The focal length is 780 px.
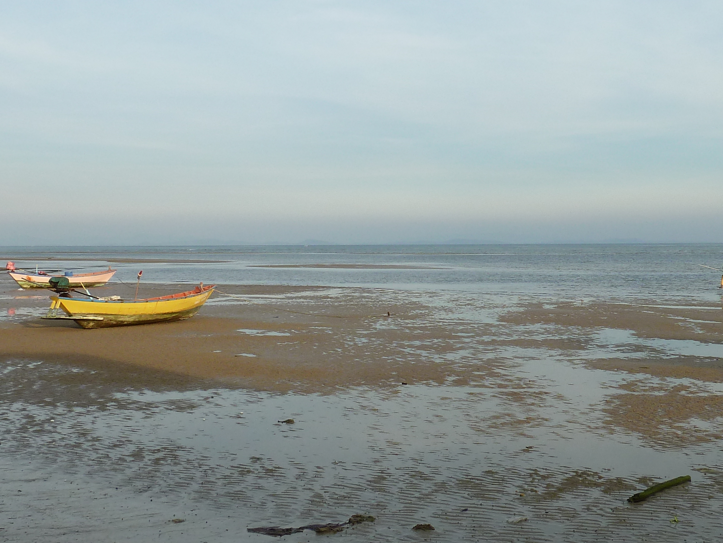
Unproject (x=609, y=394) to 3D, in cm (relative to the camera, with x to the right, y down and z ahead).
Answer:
(466, 231, 1429)

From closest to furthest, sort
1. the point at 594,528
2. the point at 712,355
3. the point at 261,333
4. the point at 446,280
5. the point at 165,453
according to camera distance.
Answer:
the point at 594,528 → the point at 165,453 → the point at 712,355 → the point at 261,333 → the point at 446,280

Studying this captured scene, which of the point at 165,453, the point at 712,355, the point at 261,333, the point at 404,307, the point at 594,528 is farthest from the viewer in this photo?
the point at 404,307

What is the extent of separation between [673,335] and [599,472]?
49.0 ft

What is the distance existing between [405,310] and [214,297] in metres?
12.1

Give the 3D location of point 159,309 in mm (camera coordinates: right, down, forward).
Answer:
(-6714, 1293, 27004)

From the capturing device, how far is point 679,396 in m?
14.0

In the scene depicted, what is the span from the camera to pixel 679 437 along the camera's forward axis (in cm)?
1120

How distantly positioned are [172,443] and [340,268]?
6554 centimetres

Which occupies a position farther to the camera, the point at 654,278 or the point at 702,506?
the point at 654,278

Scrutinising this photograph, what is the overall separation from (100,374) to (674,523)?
12.7 meters

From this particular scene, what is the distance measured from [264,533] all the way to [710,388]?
413 inches

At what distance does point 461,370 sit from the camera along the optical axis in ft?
56.1

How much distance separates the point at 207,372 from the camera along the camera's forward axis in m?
17.3

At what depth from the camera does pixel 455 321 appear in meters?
27.3

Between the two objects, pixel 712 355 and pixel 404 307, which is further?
pixel 404 307

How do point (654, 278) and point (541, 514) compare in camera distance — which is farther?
point (654, 278)

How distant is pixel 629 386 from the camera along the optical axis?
15059 mm

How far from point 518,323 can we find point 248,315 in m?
10.3

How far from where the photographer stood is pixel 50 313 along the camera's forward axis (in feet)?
86.0

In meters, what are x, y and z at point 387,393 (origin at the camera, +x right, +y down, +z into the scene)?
(0.52, 2.32, 14.81)

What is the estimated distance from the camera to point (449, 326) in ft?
84.2

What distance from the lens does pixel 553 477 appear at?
30.8 feet
